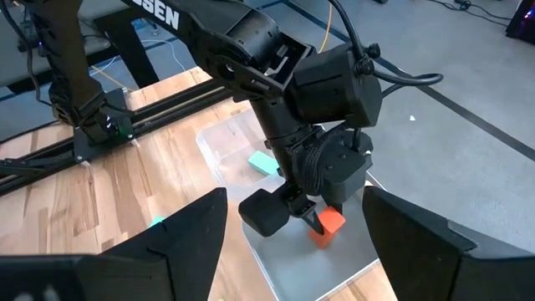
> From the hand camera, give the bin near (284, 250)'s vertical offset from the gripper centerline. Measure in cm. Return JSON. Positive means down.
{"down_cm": 23.8}
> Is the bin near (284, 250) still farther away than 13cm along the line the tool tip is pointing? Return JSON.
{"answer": true}
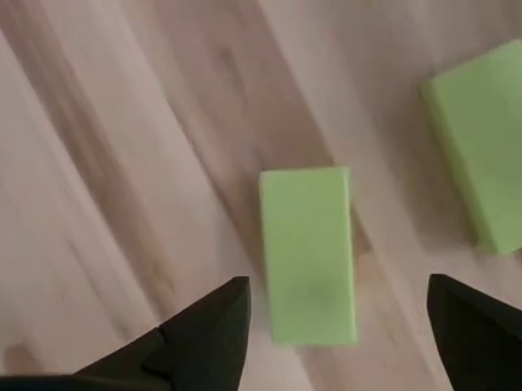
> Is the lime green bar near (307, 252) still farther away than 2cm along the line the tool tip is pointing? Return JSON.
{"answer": true}
